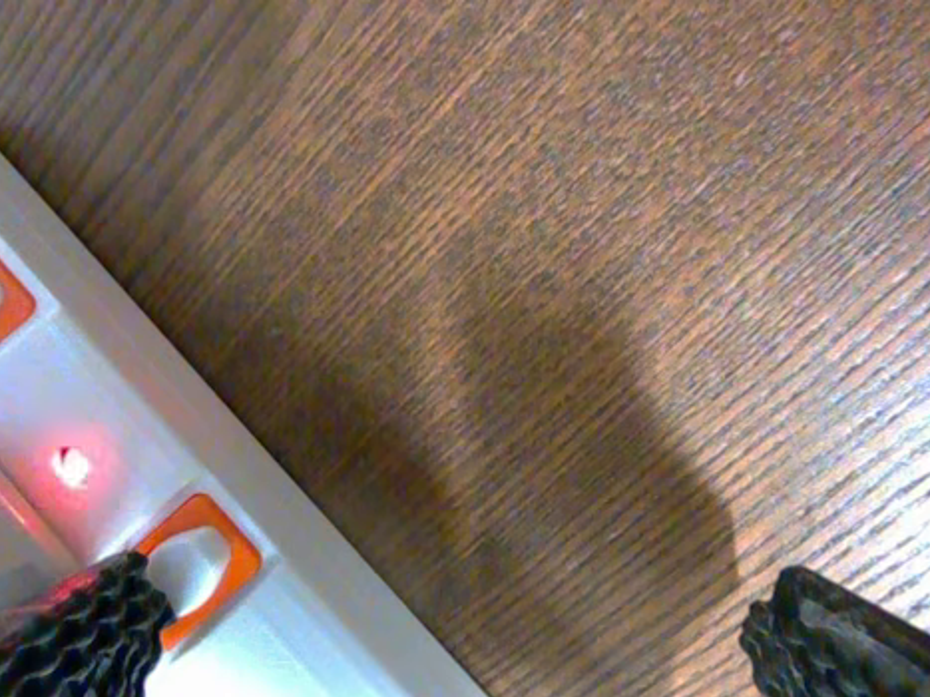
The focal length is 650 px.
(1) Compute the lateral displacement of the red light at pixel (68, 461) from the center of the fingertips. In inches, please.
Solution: Left by 2.4 inches.
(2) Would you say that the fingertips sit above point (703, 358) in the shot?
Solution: No.
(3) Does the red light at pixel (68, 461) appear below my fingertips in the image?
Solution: No.
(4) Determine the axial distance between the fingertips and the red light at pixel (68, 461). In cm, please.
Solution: Approx. 1.2 centimeters.
